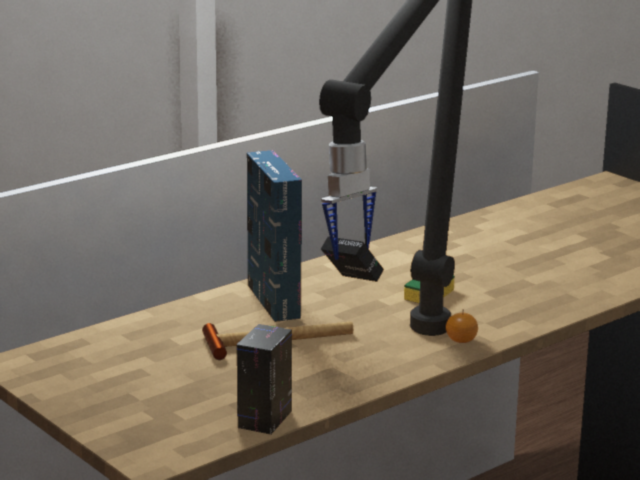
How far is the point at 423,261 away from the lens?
2.885m

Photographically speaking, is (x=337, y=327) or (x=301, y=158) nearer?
(x=337, y=327)

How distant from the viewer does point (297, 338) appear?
2883 mm

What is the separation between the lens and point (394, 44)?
8.468 feet

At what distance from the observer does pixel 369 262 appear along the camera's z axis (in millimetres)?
2557

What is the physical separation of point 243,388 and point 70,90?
3.552 m

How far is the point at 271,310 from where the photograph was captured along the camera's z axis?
298.0cm

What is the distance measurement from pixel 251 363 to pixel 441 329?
531 millimetres

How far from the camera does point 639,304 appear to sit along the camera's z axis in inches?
122.23

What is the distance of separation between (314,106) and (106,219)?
2.883 metres

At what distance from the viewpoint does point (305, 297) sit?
3.083 m

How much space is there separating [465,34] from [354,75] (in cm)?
34.1

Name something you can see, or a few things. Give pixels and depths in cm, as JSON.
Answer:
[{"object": "hammer", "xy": [298, 333], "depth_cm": 287.9}]

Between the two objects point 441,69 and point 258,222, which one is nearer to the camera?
point 441,69

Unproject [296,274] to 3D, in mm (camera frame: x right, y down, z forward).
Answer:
(-45, 67, 2948)

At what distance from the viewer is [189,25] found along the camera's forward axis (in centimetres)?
510.6

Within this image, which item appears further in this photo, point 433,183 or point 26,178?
point 26,178

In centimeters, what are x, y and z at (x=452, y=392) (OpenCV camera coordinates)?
(35.8, 41.2, 412.6)
